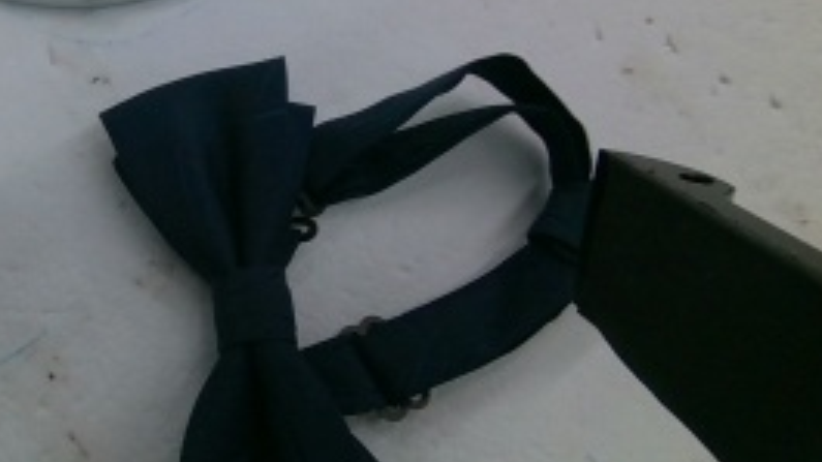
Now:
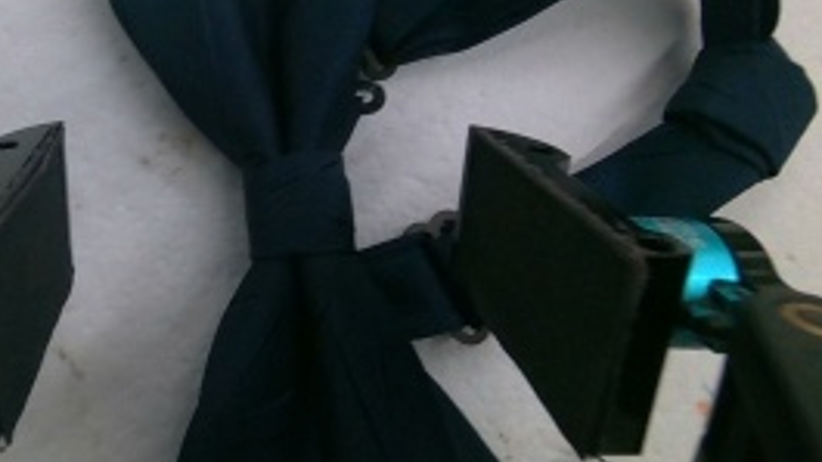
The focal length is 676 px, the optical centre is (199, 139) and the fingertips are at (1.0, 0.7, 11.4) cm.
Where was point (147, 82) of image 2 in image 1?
[140, 221]
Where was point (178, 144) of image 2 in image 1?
[163, 268]
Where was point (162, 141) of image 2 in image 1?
[152, 266]
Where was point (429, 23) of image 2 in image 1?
[347, 174]
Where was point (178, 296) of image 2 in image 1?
[164, 387]
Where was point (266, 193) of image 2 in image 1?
[228, 298]
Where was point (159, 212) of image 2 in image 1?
[149, 320]
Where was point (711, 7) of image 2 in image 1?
[554, 159]
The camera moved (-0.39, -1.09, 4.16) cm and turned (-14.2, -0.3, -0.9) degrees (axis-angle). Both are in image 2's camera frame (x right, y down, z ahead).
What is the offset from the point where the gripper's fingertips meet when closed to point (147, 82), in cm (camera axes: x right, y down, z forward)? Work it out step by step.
Same point in image 1: (140, 221)
Lens distortion: small
Without the rotation = (140, 221) rotated by (14.2, 0.3, 0.9) degrees = (144, 52)
Parallax in y = 52 - 82 = -30 px
Pixels from centre = 52 - 139 = -87 px
Depth = (focal length * move down - pixels from centre * move ahead) / parallax = (676 * (-1.09) - (-87) * 4.16) / (-30) = (-736.84 - (-361.92)) / (-30) = -374.92 / (-30) = 12.5 cm
Right of the camera = (x - centre x) * depth / focal length = (147 - 199) * 12.5 / 676 = -1.0 cm
Down from the camera = (y - centre y) * depth / focal length = (82 - 139) * 12.5 / 676 = -1.1 cm
Offset = (right, down, depth) - fingertips = (-1.0, -1.1, 12.5) - (1.0, 0.7, 11.4) = (-2.0, -1.8, 1.1) cm
Between the fingers? no
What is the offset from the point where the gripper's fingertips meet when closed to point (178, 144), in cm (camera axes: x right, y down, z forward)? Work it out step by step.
Same point in image 1: (163, 268)
Lens distortion: small
Without the rotation = (163, 268) rotated by (14.2, 0.3, 0.9) degrees = (166, 98)
Parallax in y = 98 - 144 = -46 px
Pixels from centre = 98 - 139 = -41 px
Depth = (focal length * move down - pixels from centre * move ahead) / parallax = (676 * (-1.09) - (-41) * 4.16) / (-46) = (-736.84 - (-170.56)) / (-46) = -566.28 / (-46) = 12.3 cm
Right of the camera = (x - centre x) * depth / focal length = (178 - 199) * 12.3 / 676 = -0.4 cm
Down from the camera = (y - centre y) * depth / focal length = (144 - 139) * 12.3 / 676 = 0.1 cm
Offset = (right, down, depth) - fingertips = (-0.4, 0.1, 12.3) - (1.0, 0.7, 11.4) = (-1.4, -0.6, 0.9) cm
Between the fingers? maybe
